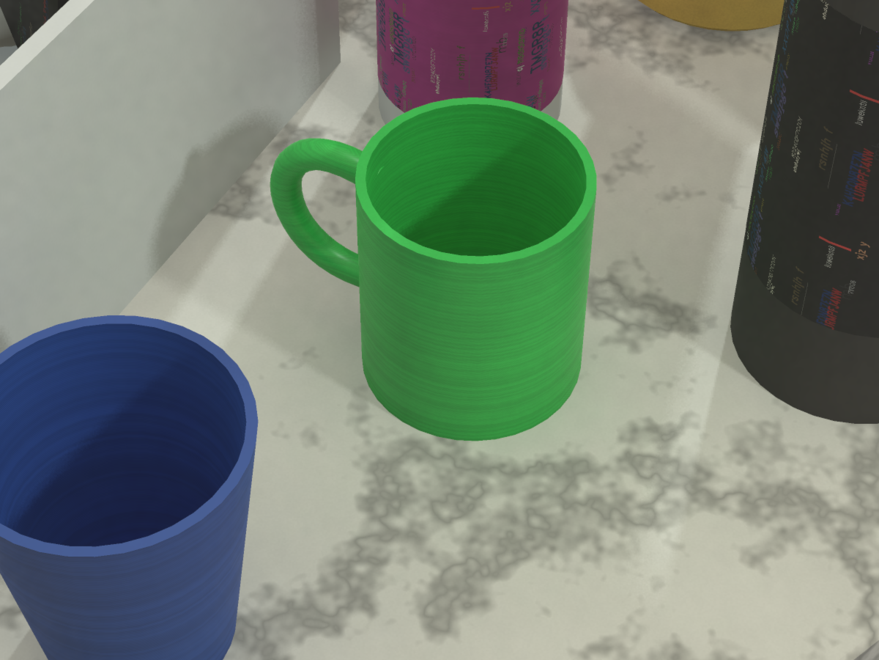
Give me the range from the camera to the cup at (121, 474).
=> 0.549 m
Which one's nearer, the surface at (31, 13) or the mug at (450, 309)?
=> the mug at (450, 309)
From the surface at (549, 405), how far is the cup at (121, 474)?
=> 0.136 m
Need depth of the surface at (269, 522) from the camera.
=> 0.578 m
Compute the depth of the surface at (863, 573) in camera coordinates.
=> 0.567 m
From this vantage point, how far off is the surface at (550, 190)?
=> 0.599 m
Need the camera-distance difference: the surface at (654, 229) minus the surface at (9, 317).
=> 0.089 m
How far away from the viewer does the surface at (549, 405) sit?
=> 0.601 m
